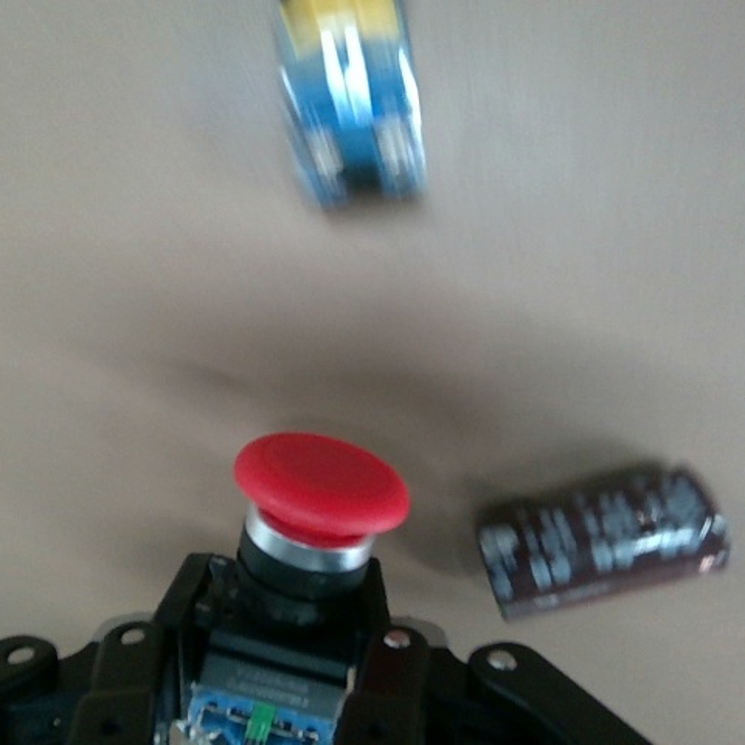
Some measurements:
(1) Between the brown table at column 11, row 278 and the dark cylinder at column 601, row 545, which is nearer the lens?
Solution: When the dark cylinder at column 601, row 545 and the brown table at column 11, row 278 are compared by distance to the camera, the closer is the dark cylinder.
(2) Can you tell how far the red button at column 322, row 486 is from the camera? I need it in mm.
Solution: The red button at column 322, row 486 sits 123 mm from the camera.
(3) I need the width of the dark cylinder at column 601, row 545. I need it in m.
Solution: Side to side, the width of the dark cylinder at column 601, row 545 is about 0.03 m.
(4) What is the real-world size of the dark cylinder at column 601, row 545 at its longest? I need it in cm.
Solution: The object referred to as the dark cylinder at column 601, row 545 is roughly 6 cm long.
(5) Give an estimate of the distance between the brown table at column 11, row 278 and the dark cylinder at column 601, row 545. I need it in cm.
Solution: The direct distance between the brown table at column 11, row 278 and the dark cylinder at column 601, row 545 works out to 19 cm.
